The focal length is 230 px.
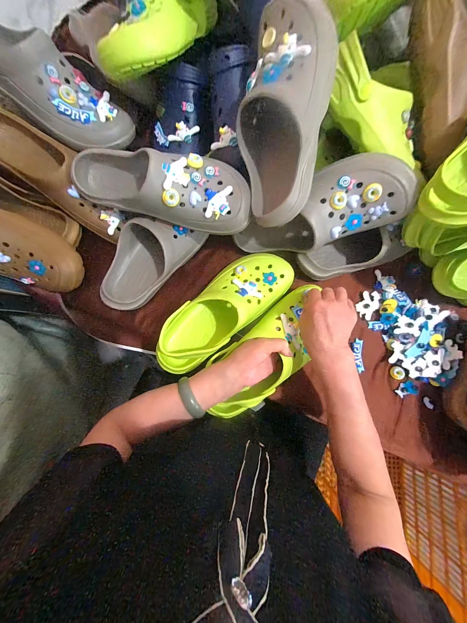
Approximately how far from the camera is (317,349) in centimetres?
32.8

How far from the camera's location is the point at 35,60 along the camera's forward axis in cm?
37.6

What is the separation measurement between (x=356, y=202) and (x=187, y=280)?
0.327 m

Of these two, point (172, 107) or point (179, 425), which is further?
point (172, 107)

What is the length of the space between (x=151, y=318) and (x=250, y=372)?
0.771 ft

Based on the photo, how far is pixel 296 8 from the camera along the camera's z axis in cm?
29.5

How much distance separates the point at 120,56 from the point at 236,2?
0.957ft

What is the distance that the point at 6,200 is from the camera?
497 mm

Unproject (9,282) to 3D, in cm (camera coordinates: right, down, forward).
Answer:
(-43.7, -5.6, 45.0)

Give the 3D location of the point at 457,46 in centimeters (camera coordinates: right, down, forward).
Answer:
(30.2, -35.7, 31.1)

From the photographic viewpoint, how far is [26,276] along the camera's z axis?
0.397m

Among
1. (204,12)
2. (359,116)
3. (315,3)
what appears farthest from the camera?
(204,12)

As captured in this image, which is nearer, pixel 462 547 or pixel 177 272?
pixel 177 272

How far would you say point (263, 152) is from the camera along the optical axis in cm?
37.0

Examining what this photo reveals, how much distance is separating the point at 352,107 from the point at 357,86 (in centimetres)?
2.4

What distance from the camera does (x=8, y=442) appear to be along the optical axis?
273 millimetres

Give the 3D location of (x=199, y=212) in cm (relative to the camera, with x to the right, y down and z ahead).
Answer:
(-5.3, -15.7, 36.7)

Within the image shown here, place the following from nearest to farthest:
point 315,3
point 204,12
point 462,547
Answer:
point 315,3, point 204,12, point 462,547

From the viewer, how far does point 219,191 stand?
359 millimetres

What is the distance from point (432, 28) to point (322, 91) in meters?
0.185

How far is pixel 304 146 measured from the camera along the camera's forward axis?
0.302 m

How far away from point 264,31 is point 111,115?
0.296 meters

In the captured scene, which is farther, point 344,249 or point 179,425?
point 344,249
